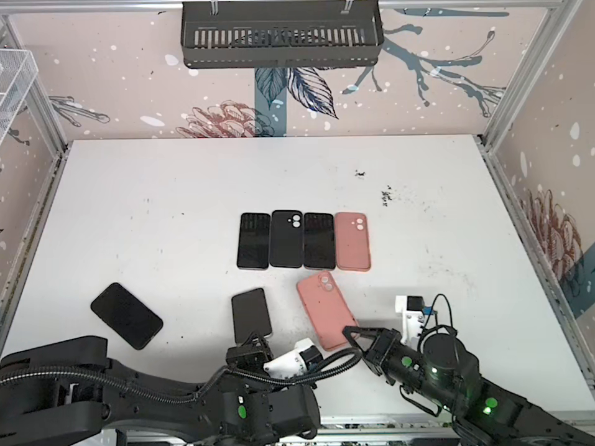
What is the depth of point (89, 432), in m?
0.417
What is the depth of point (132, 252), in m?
1.026
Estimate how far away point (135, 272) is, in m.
0.990
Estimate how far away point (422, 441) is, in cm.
76.2
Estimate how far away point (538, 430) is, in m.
0.578
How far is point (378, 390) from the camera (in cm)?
82.6
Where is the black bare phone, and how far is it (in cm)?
(318, 227), 106.4 cm
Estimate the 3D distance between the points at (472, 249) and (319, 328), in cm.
44.6
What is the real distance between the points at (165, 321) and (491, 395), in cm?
58.3
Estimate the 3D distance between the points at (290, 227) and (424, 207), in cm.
33.7
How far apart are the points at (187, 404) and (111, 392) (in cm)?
10.4
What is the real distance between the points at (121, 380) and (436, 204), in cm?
88.4
